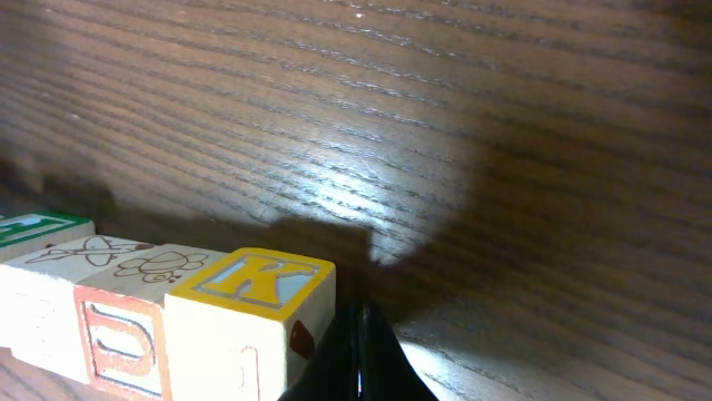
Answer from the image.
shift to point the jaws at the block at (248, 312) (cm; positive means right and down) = [-2.1, -2.0]
